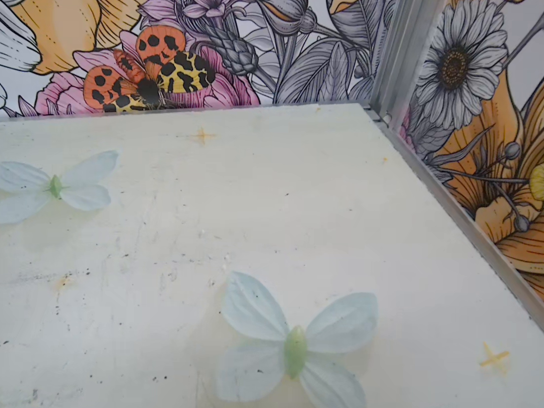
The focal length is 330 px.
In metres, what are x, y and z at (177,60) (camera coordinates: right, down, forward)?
(-0.111, -0.155, 0.401)

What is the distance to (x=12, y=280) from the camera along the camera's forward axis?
21.4 centimetres

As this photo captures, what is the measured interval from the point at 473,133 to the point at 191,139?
298 mm

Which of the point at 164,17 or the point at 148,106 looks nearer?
the point at 164,17

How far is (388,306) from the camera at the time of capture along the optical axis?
0.737 feet

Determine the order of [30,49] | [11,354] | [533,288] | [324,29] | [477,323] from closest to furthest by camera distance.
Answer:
[11,354] < [477,323] < [533,288] < [30,49] < [324,29]

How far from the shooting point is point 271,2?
0.390m

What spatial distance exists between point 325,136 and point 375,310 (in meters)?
0.207

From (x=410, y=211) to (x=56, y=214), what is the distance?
29.7 cm

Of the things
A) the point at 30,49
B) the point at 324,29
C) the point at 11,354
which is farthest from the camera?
the point at 324,29

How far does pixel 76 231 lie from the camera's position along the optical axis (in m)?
0.250

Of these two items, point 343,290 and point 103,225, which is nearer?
point 343,290

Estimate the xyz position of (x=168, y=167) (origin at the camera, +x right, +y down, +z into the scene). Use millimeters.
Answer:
(-99, -31, 317)

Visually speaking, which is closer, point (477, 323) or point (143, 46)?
point (477, 323)

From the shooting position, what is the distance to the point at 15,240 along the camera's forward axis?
239 millimetres

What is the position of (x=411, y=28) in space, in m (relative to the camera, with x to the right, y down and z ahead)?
(0.166, -0.194, 0.424)

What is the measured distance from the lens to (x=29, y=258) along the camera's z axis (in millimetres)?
229

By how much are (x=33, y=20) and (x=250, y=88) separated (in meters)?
0.237

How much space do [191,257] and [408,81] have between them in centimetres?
36.9

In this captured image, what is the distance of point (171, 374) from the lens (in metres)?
0.179

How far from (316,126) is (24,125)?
31.4cm

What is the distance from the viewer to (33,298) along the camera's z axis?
20.6 centimetres

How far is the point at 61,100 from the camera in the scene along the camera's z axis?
395mm
